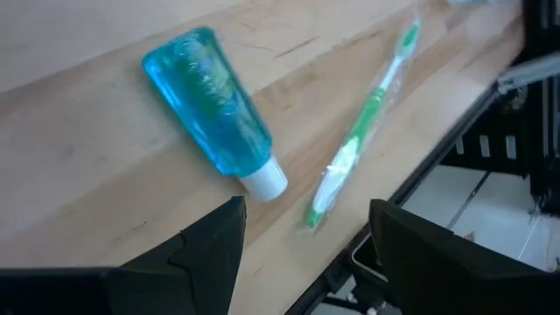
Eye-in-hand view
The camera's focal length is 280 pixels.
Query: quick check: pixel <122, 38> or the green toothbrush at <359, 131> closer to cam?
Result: Pixel <122, 38>
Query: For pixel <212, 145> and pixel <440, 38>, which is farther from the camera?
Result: Pixel <440, 38>
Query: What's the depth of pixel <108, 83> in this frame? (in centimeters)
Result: 12.1 centimeters
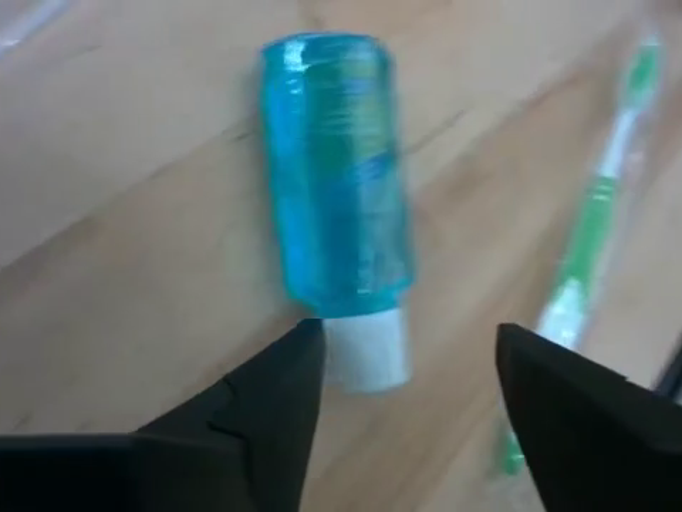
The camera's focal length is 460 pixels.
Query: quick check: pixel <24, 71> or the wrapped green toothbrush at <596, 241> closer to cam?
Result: Pixel <24, 71>
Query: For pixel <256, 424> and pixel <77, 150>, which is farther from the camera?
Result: Pixel <77, 150>
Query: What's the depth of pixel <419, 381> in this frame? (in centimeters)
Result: 14.3 centimeters
